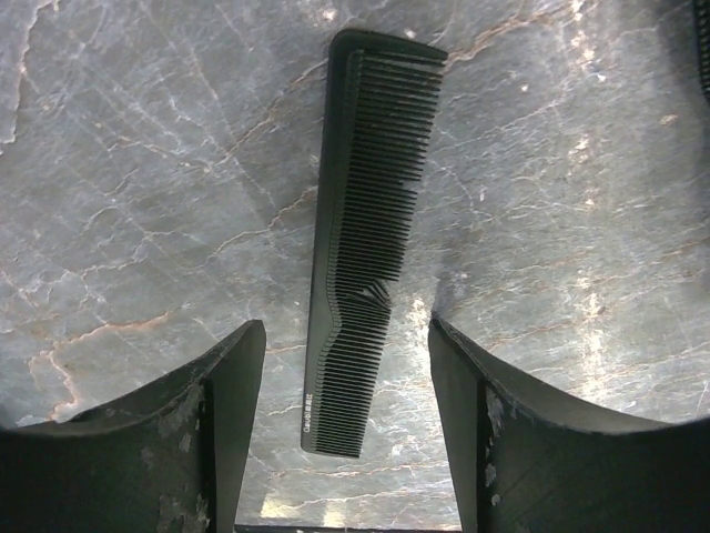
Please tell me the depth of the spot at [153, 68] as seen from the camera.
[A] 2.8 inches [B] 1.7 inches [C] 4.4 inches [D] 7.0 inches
C
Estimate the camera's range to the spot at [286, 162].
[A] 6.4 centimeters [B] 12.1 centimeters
B
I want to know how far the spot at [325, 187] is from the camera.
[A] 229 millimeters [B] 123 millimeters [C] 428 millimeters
B
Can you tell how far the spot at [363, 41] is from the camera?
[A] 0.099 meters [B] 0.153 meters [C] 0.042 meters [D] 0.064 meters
A
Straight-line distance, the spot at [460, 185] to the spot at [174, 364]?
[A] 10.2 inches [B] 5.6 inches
B
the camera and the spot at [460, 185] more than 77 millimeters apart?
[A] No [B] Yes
B
